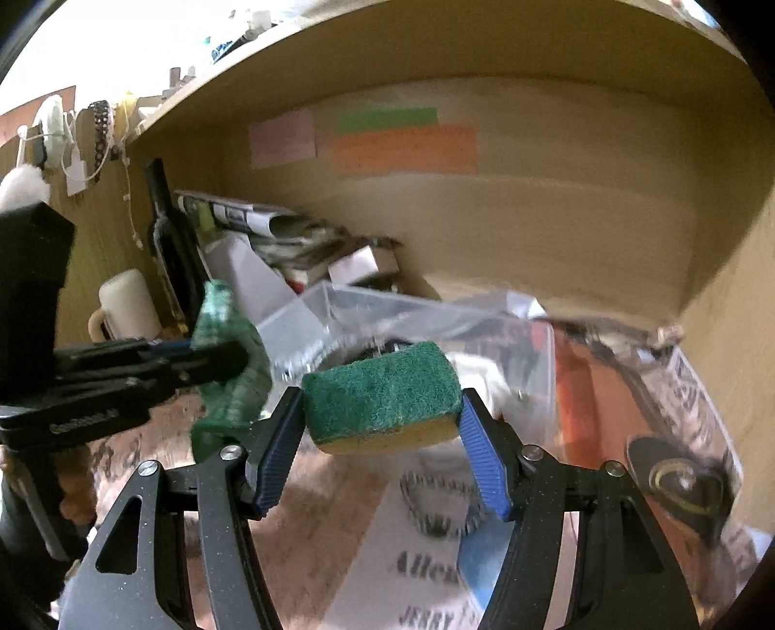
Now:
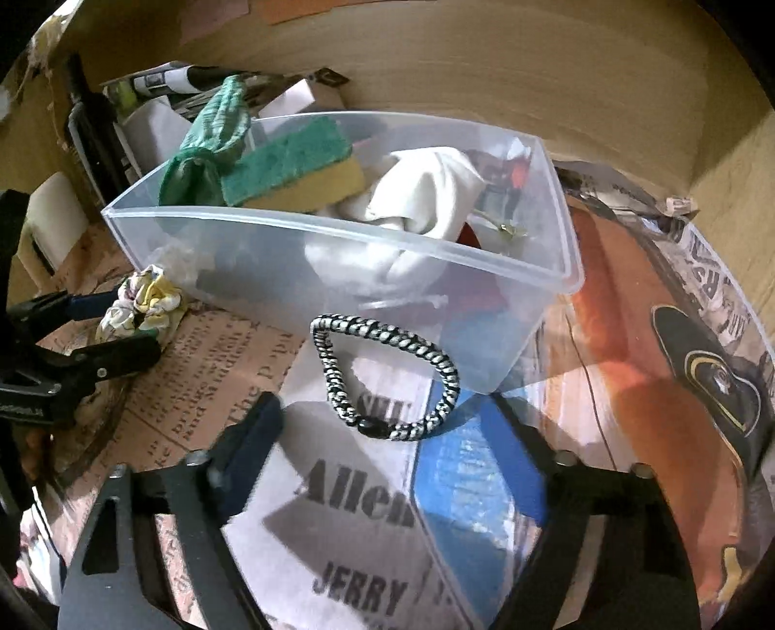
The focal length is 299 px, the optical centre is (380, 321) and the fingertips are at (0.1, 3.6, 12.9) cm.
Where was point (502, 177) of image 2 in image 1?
[523, 333]
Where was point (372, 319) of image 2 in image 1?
[437, 477]
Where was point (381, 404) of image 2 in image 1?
[440, 517]
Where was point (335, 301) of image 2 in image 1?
[412, 464]
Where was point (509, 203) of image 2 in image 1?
[526, 368]
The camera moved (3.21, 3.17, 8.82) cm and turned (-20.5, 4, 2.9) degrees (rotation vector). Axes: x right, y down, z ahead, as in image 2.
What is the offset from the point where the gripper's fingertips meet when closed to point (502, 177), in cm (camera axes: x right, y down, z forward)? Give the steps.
Match in image 1: (523, 333)
Lens distortion: too large to triangulate
Depth by eye: about 19.4 cm
Right of the camera: about 9.2 cm
Down from the camera: about -10.9 cm
From the fingertips = (right, down, depth) - fingertips = (9.2, -10.9, 19.4) - (0.1, 3.6, 12.9) = (9.1, -14.5, 6.5) cm
Between the fingers? no
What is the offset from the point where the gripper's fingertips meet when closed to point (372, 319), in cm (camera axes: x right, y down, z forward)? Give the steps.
Match in image 1: (437, 477)
Lens distortion: too large to triangulate
Depth by eye: about 11.0 cm
Right of the camera = (x - centre x) * depth / focal length = (372 - 380) * 11.0 / 299 = -0.3 cm
Down from the camera = (y - centre y) * depth / focal length = (319 - 321) * 11.0 / 299 = -0.1 cm
From the fingertips = (right, down, depth) - fingertips = (-0.3, -0.1, 11.0) - (0.1, 3.6, 12.9) = (-0.4, -3.7, -1.9) cm
Between the fingers? no
